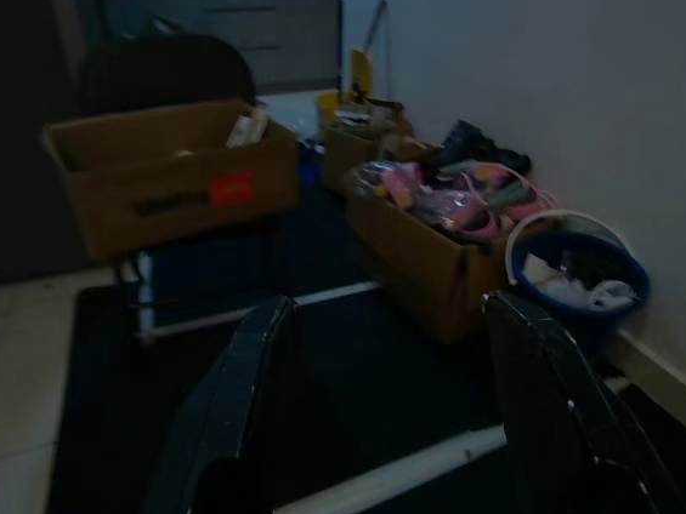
Q: The point at (x=486, y=232) is how far from the camera (cm)? Return JSON.
A: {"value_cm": 114.8}
Q: Estimate the camera's range to the point at (x=457, y=475). Give it in cm. Return JSON.
A: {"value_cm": 97.0}
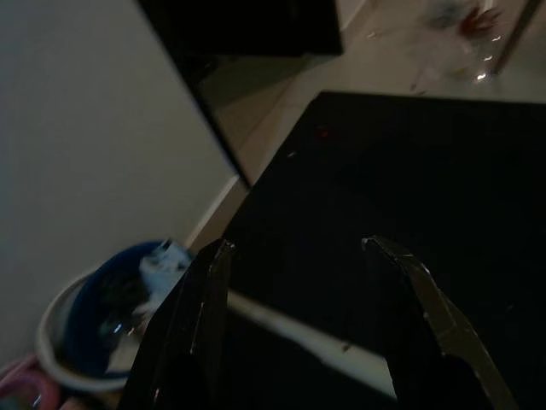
Q: The point at (x=224, y=184) is how far from the camera (cm)? Return JSON.
A: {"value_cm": 109.9}
Q: Estimate the camera's range to the point at (x=188, y=280). Give it in cm. Return JSON.
A: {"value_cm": 8.4}
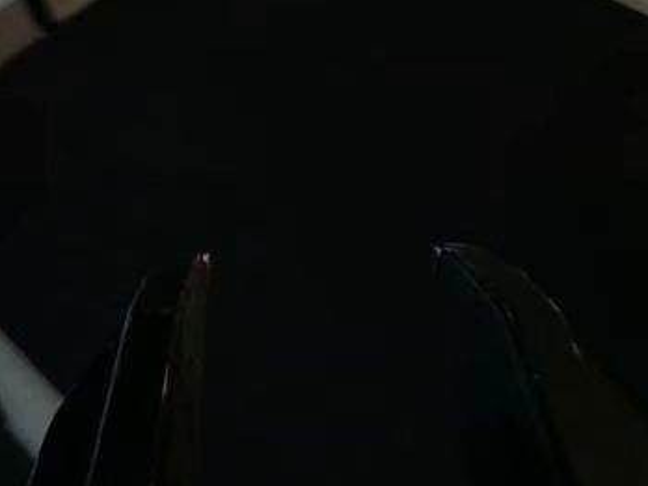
Q: The point at (x=568, y=408) is how far from the camera (cm)? Return JSON.
A: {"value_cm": 7.6}
Q: Estimate the camera's range to the point at (x=71, y=15). Give it in cm. Return JSON.
A: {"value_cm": 111.9}
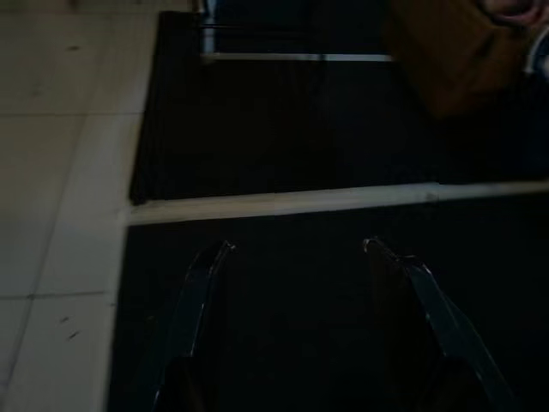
Q: The point at (x=137, y=276) is how far from the camera (cm)? Return JSON.
A: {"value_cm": 77.5}
Q: Estimate the camera's range to the point at (x=75, y=127). Give it in cm. Return JSON.
A: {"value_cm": 99.5}
